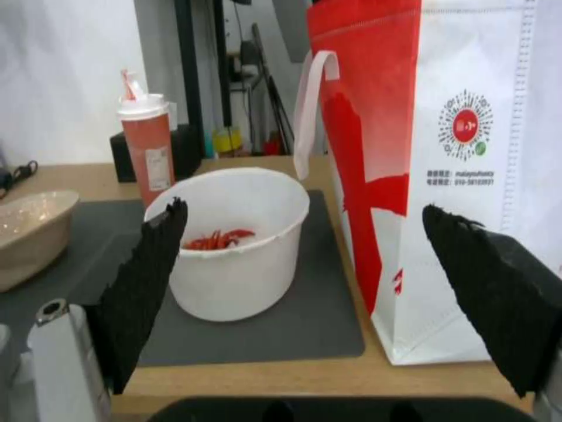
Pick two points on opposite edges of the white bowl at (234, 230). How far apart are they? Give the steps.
Real size: about 22.3 cm
Opposite edges: (213, 172), (264, 309)
Size in pixels = sqrt((264 - 213)^2 + (309 - 172)^2) = 146 px
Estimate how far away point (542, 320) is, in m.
0.073
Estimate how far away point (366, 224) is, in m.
0.309
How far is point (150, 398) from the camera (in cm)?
30.6
